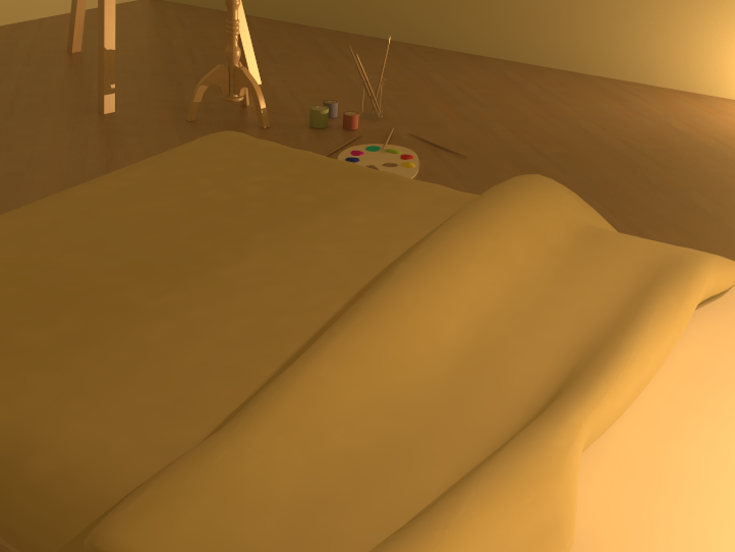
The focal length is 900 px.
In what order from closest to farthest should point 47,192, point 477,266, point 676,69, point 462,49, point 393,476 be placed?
point 393,476 → point 477,266 → point 47,192 → point 676,69 → point 462,49

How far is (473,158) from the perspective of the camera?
328 cm

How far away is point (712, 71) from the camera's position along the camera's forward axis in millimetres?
4184

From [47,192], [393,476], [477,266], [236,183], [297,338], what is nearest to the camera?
[393,476]

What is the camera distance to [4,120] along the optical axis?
3378 mm

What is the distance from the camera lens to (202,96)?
3.46 meters

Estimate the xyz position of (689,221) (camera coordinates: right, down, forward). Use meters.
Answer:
(1.00, -0.17, 2.86)

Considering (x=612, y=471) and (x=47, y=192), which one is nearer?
(x=612, y=471)

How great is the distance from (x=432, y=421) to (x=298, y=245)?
1.71 ft

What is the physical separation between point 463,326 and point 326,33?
4.00 meters

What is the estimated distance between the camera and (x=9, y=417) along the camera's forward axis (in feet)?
3.55

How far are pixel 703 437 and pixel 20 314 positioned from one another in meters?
0.96

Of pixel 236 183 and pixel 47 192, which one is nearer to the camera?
pixel 236 183

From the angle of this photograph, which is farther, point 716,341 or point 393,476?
point 716,341

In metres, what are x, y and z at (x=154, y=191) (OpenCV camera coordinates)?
(-0.41, -0.16, 1.73)

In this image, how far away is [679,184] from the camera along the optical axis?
3149 millimetres

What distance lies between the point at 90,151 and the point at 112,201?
1560 millimetres

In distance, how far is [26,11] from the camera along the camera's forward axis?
4.94 m

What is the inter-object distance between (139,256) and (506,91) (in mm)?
2934

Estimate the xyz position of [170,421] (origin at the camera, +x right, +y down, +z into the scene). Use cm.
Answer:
(-24, 18, 109)

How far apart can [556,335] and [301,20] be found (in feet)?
13.8

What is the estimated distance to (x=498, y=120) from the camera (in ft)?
12.2

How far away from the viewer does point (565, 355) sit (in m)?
1.29
